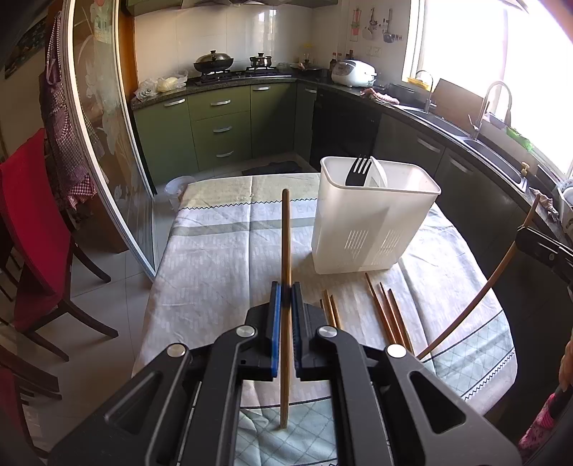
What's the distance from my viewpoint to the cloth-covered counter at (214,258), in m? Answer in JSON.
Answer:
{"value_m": 0.329}
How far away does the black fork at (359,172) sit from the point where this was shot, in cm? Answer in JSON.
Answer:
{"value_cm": 25.2}
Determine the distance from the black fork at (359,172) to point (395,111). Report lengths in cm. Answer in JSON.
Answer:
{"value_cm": 90.9}
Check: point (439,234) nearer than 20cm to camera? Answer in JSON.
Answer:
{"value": false}
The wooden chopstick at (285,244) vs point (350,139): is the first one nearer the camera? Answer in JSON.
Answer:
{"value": true}
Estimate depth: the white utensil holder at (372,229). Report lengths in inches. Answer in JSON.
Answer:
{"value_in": 9.6}
